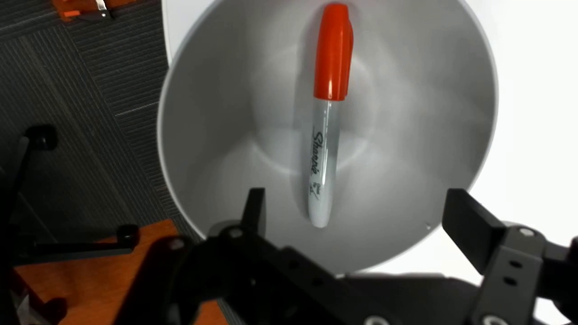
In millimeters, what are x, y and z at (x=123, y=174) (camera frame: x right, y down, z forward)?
(-517, 32, 1017)

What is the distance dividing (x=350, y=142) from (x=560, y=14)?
0.536ft

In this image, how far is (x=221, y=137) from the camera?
0.669ft

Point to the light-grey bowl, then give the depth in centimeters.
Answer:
(415, 149), 21.8 centimeters

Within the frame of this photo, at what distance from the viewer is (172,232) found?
1.121 m

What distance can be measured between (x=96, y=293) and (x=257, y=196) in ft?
4.286

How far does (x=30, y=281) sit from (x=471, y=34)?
1437 mm

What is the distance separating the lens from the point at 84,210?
1055 millimetres

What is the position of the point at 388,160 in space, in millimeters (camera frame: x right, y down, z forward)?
(67, -2, 230)

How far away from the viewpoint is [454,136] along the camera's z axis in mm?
195

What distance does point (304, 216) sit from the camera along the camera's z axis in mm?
226

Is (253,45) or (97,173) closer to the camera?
(253,45)

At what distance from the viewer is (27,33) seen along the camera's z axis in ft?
2.703

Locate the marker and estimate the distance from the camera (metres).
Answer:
(325, 130), 0.205 metres

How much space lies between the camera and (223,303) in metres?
1.250

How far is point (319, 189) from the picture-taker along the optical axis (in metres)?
0.222

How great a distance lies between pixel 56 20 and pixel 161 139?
0.908 metres

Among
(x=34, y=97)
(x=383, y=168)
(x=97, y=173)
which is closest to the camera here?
(x=383, y=168)

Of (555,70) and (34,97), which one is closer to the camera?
(555,70)
